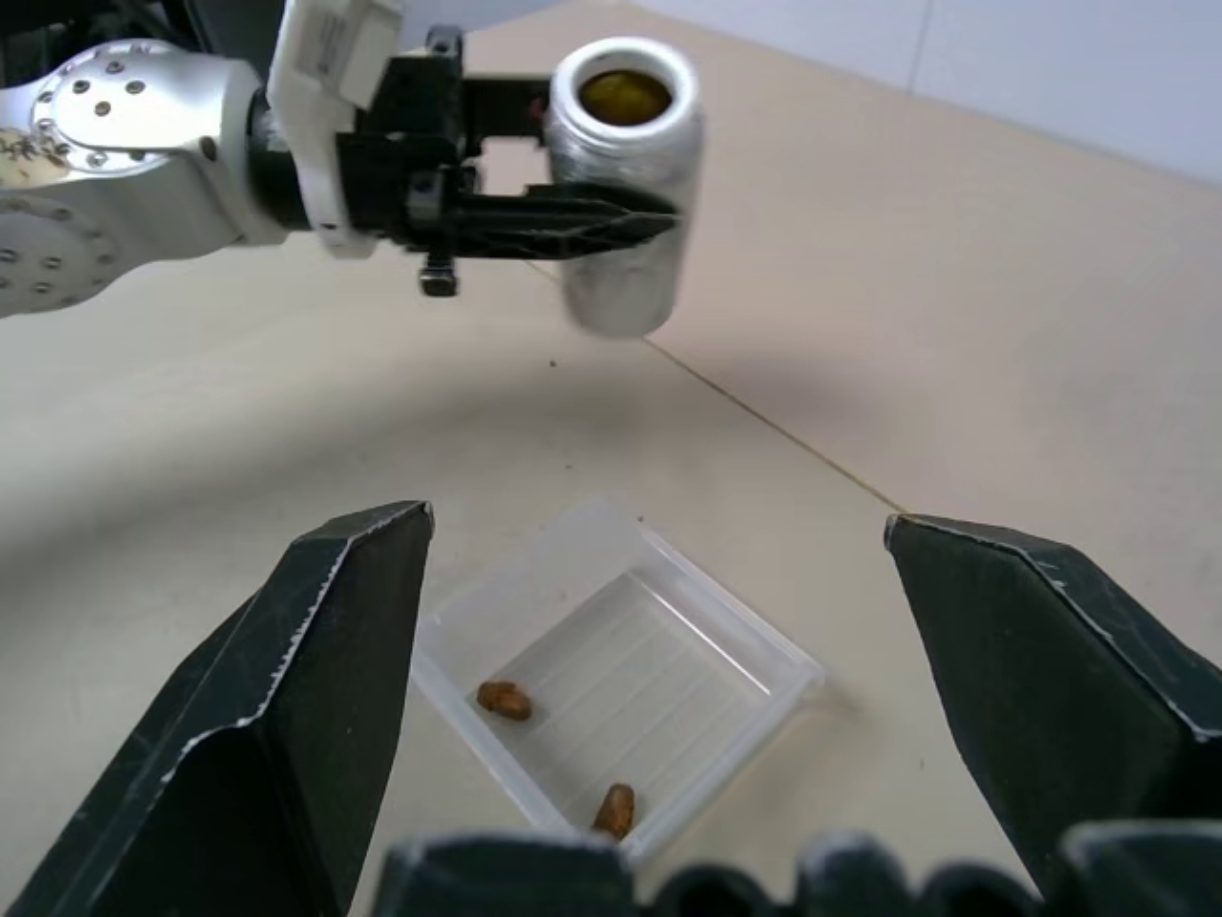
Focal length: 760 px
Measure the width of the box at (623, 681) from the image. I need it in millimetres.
Roughly 116mm
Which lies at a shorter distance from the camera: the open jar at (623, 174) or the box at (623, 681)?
The open jar
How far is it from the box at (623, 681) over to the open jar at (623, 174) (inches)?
Roughly 6.6in
